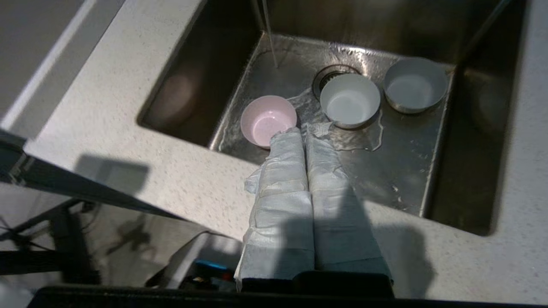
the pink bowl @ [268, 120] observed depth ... 636mm
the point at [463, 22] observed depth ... 504mm
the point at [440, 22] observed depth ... 520mm
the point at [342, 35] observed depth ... 638mm
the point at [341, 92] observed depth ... 619mm
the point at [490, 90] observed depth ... 413mm
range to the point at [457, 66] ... 583mm
